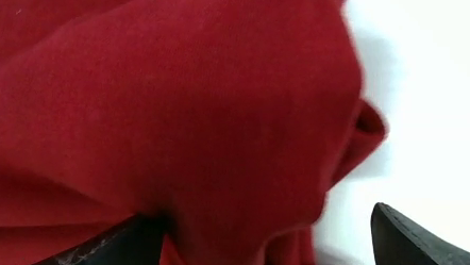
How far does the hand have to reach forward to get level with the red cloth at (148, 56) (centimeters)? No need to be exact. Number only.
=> 2
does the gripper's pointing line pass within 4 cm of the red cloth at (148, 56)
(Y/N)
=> N.
